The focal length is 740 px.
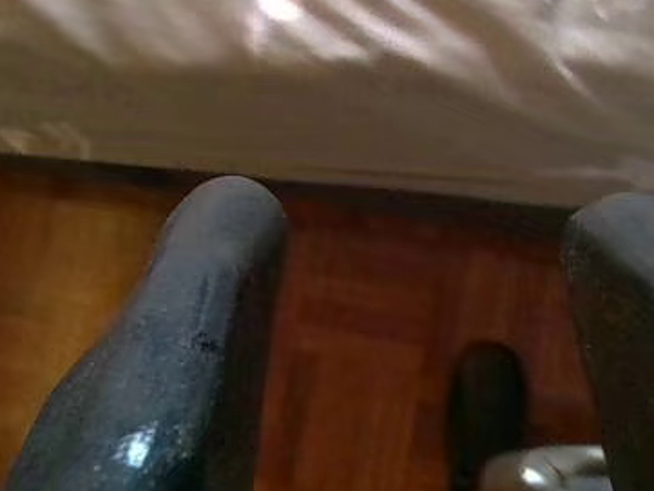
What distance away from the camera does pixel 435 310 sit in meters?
0.730

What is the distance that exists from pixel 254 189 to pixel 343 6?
0.232m

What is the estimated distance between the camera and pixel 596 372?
9.4 cm

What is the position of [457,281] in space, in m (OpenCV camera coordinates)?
(0.132, 0.036, 0.729)

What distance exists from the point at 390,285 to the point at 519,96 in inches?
17.04

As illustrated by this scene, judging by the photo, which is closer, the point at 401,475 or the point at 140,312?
the point at 140,312

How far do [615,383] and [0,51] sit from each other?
1.223 feet

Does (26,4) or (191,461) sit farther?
(26,4)

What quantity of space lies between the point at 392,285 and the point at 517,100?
431 mm

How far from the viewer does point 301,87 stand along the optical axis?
1.135 ft

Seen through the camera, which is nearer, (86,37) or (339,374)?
(86,37)

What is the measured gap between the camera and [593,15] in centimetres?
29.1

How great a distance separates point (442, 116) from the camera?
0.348 metres

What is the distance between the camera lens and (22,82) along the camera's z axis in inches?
16.21

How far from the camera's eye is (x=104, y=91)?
40.0 cm

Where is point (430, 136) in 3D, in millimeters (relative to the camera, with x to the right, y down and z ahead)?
(54, -57, 373)

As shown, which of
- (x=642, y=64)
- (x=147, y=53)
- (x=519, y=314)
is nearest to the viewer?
(x=642, y=64)

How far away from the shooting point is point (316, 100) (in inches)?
14.16

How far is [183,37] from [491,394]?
1.563 feet

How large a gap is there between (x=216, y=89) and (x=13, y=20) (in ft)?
0.337

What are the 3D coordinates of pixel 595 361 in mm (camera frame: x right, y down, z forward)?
(35, 15, 95)

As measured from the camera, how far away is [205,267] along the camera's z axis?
76 mm

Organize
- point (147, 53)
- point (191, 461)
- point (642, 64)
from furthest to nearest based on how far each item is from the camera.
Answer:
point (147, 53)
point (642, 64)
point (191, 461)
